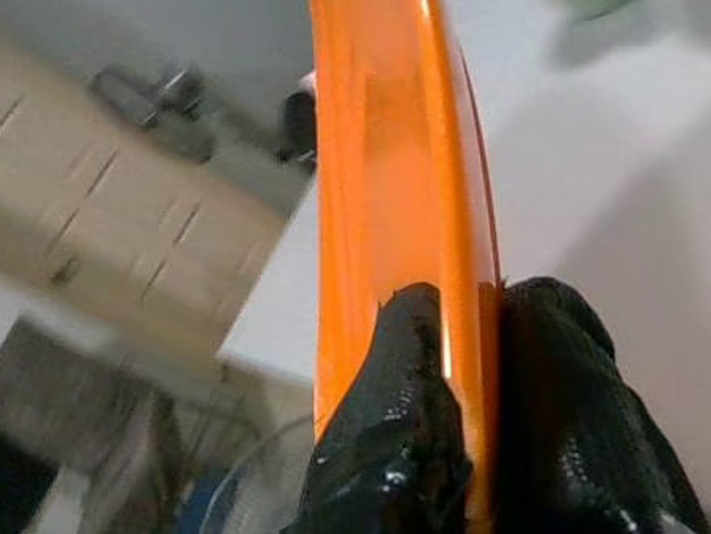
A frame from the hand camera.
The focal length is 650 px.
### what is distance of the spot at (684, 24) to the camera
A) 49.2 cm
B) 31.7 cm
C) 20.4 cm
B

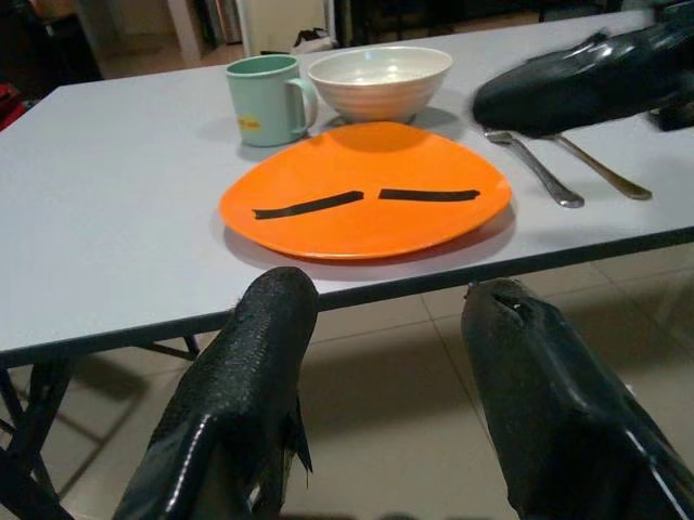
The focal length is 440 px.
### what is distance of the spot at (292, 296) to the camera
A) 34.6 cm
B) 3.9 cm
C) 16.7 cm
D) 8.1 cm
D

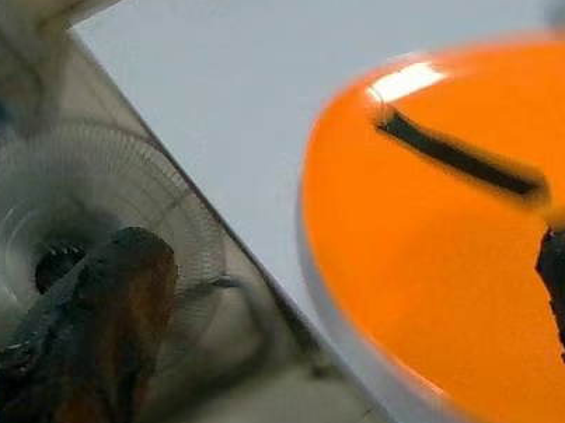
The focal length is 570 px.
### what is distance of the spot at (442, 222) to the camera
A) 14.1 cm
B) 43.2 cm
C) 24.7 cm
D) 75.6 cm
C

